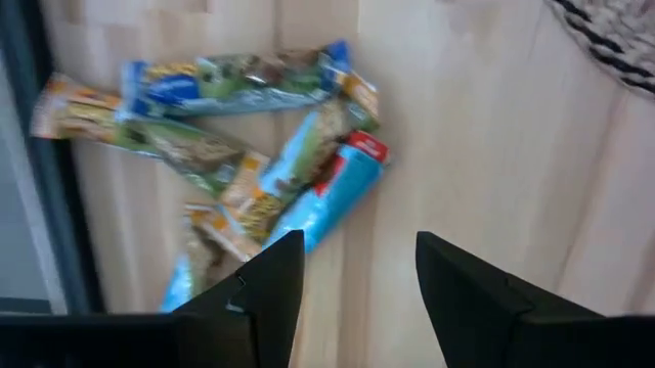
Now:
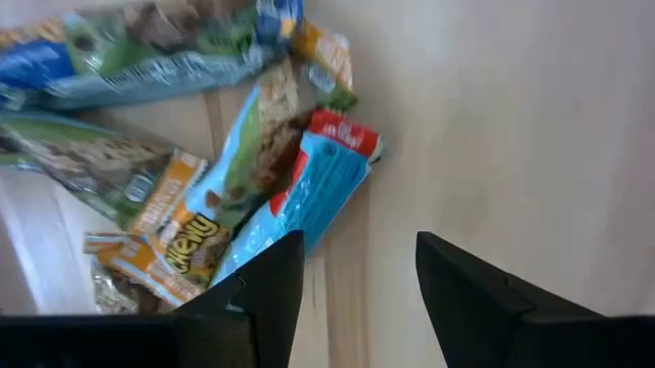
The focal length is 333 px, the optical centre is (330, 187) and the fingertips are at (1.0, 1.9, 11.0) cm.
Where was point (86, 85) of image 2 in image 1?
[203, 103]
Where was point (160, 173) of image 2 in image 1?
[237, 164]
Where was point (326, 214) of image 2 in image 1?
[350, 199]
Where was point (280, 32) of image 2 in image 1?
[336, 80]
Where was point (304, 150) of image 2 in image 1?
[343, 156]
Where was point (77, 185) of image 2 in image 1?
[186, 168]
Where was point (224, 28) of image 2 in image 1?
[299, 75]
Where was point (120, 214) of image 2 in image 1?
[214, 190]
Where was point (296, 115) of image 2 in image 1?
[340, 134]
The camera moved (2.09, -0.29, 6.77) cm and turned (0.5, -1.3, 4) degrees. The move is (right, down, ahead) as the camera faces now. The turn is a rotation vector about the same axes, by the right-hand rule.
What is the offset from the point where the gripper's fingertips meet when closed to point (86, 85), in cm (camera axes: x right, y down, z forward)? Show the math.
Same point in image 1: (203, 103)
Lens distortion: small
With the camera's turn undone = (203, 103) rotated by (-0.5, 1.3, -4) degrees = (206, 115)
Parallax in x = 206 - 86 = 120 px
Pixels from centre = 206 - 330 = -124 px
Depth = (focal length * move right - pixels from centre * move ahead) / parallax = (333 * 2.09 - (-124) * 6.77) / 120 = (695.97 - (-839.48)) / 120 = 1535.45 / 120 = 12.8 cm
Right of the camera = (x - centre x) * depth / focal length = (86 - 330) * 12.8 / 333 = -9.4 cm
Down from the camera = (y - centre y) * depth / focal length = (85 - 187) * 12.8 / 333 = -3.9 cm
From the fingertips = (right, down, depth) - fingertips = (-9.4, -3.9, 12.8) - (1.0, 1.9, 11.0) = (-10.4, -5.8, 1.8) cm
Would the fingertips close on that exact spot? no
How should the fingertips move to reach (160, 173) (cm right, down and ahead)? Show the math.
Same point in image 1: (237, 164)
Lens distortion: small
With the camera's turn undone = (237, 164) rotated by (-0.5, 1.3, -4) degrees = (244, 173)
Parallax in x = 244 - 160 = 84 px
Pixels from centre = 244 - 330 = -86 px
Depth = (focal length * move right - pixels from centre * move ahead) / parallax = (333 * 2.09 - (-86) * 6.77) / 84 = (695.97 - (-582.22)) / 84 = 1278.19 / 84 = 15.2 cm
Right of the camera = (x - centre x) * depth / focal length = (160 - 330) * 15.2 / 333 = -7.8 cm
Down from the camera = (y - centre y) * depth / focal length = (173 - 187) * 15.2 / 333 = -0.6 cm
From the fingertips = (right, down, depth) - fingertips = (-7.8, -0.6, 15.2) - (1.0, 1.9, 11.0) = (-8.8, -2.5, 4.2) cm
Would the fingertips close on that exact spot? no
